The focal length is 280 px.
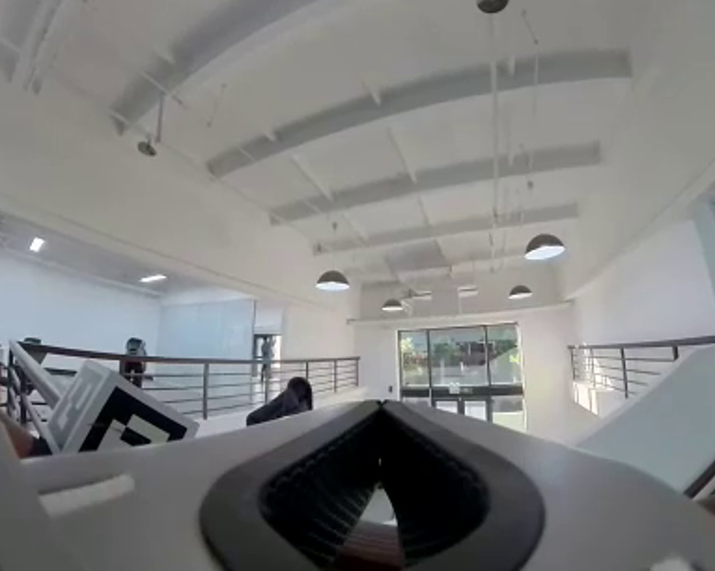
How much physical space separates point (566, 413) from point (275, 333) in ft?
18.18

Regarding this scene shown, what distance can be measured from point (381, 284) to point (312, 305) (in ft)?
5.89

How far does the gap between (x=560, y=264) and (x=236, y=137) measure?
5.41 meters

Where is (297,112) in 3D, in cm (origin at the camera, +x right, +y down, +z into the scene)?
(-54.7, -150.4, 224.0)

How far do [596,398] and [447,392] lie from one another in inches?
112.73

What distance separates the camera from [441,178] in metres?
2.92

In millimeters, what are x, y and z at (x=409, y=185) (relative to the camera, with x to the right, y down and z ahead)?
(586, -1143, 3077)

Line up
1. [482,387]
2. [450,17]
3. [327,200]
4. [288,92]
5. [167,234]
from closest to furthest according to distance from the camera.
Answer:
[450,17]
[288,92]
[167,234]
[327,200]
[482,387]

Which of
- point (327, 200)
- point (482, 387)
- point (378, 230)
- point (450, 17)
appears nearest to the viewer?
point (450, 17)

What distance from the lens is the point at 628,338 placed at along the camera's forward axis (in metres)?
2.41

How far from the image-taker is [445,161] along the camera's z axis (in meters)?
2.78

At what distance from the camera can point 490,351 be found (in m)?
5.25

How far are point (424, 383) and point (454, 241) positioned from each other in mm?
3098

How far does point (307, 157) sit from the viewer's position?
111.18 inches

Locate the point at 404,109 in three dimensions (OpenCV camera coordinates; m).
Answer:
(0.353, -1.415, 2.017)

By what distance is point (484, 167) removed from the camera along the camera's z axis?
2.72 meters

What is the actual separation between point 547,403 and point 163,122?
7067 mm

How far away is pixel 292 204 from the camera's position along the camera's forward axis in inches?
148.48

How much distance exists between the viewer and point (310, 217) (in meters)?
3.70

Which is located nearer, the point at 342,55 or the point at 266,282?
the point at 342,55

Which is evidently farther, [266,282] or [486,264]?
[486,264]

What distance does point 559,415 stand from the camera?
4.39 meters

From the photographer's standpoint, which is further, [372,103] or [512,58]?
[372,103]
